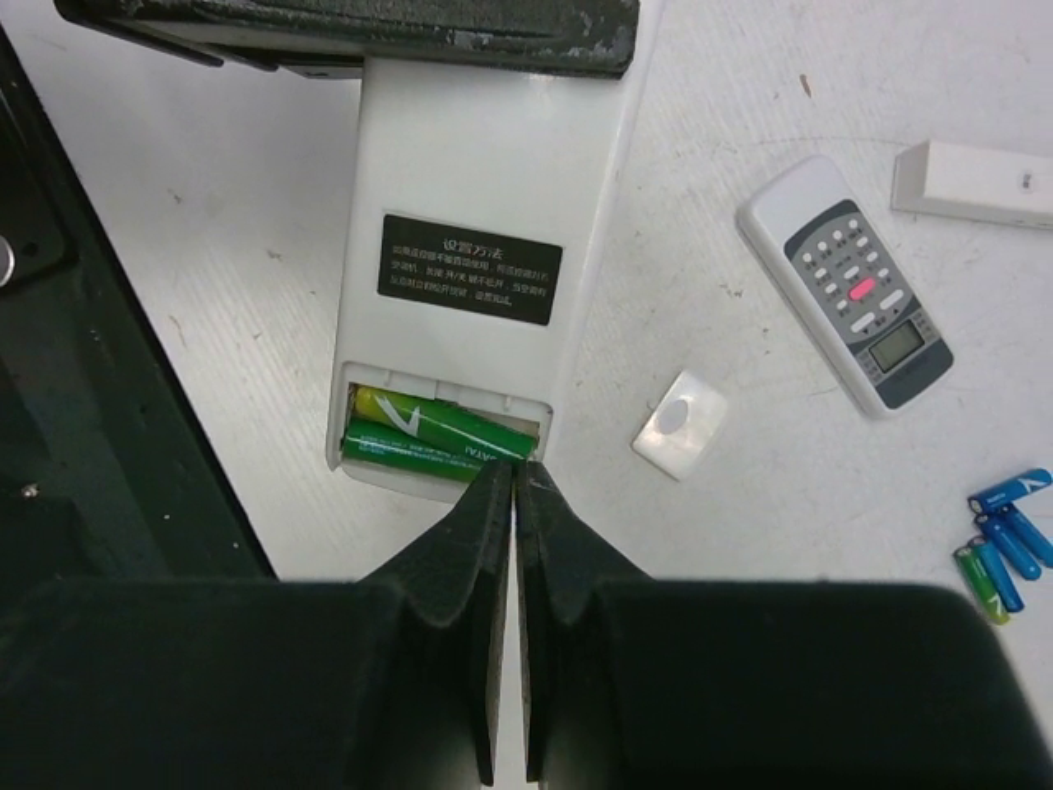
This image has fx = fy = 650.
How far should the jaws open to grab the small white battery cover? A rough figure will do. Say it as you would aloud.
three centimetres
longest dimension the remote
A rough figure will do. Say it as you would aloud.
thirteen centimetres
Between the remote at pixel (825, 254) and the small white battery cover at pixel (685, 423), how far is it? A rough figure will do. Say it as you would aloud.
eleven centimetres
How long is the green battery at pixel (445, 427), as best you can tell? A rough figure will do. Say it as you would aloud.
five centimetres
